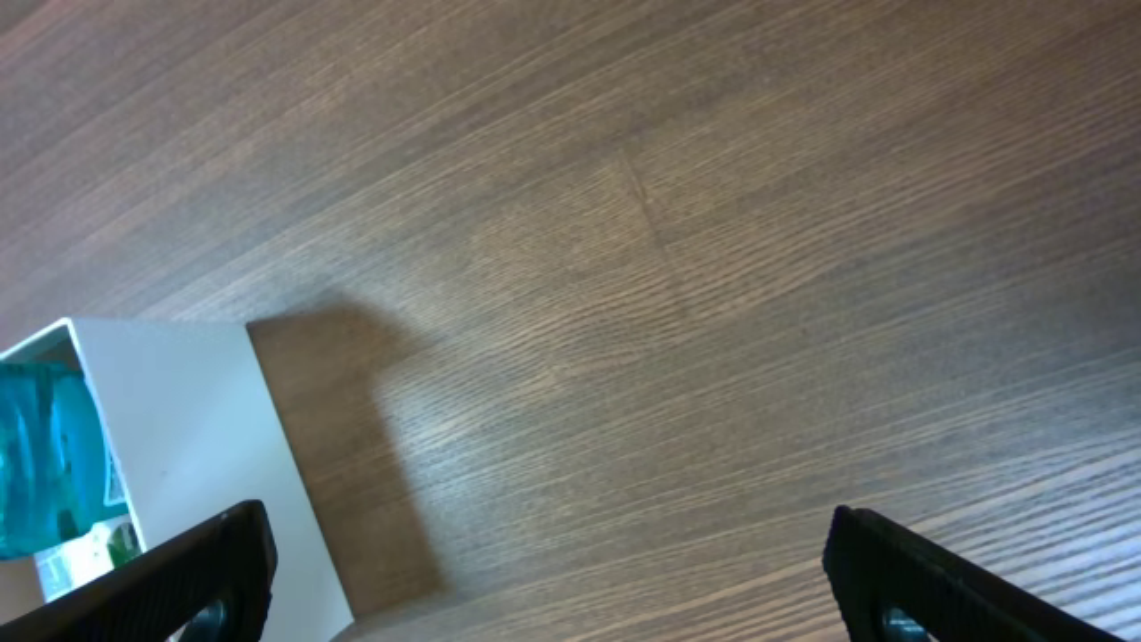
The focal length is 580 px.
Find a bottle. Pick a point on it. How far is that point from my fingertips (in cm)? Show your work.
Where the fingertips would meet: pixel (564, 531), depth ≈ 9.5 cm
Bottle: pixel (61, 496), depth ≈ 23.0 cm
Forward = object depth - fingertip depth = 23.0 - 9.5 = 13.5 cm
Right of the fingertips ≈ -20.2 cm
Down from the fingertips ≈ 3.7 cm
Distance = √(forward² + right² + down²) = √(13.5² + (-20.2)² + 3.7²) = 24.6 cm
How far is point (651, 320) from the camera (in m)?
0.293
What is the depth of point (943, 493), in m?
0.261
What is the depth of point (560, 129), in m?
0.308
